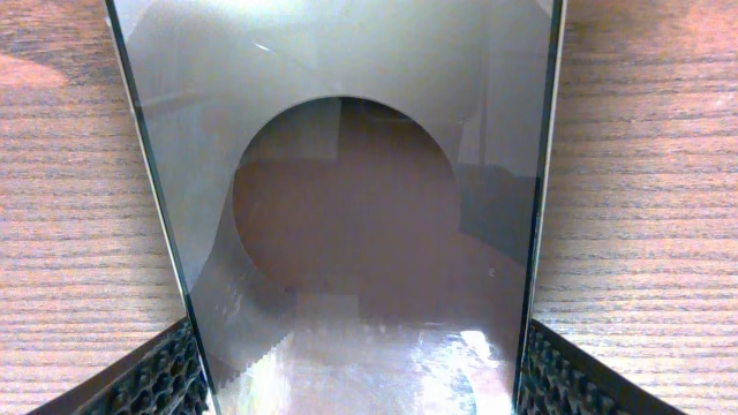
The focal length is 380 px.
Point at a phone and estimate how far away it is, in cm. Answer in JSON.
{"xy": [344, 117], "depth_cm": 7.7}
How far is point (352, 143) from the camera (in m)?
0.079
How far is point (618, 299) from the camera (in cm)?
9.2
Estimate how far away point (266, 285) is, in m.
0.091
